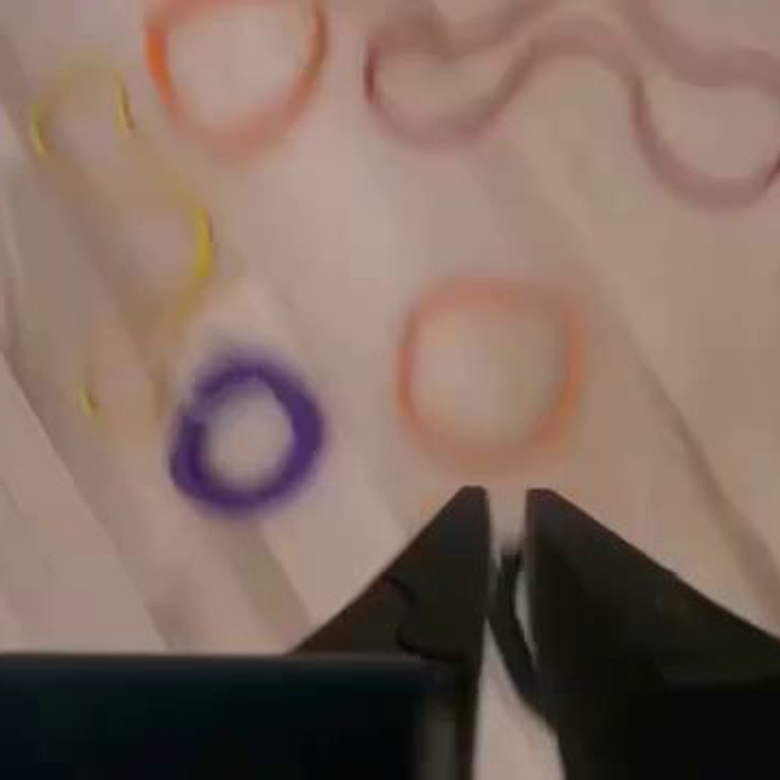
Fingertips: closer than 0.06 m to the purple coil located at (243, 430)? no
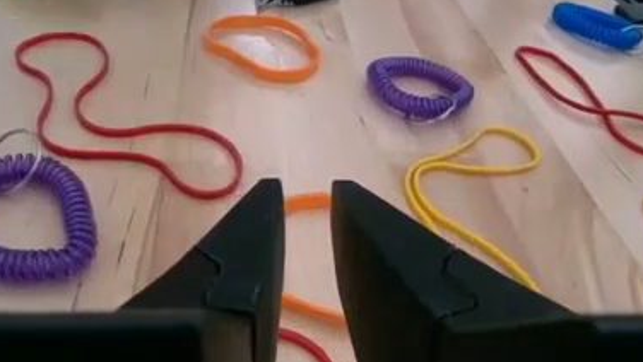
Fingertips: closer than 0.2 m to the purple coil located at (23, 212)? yes
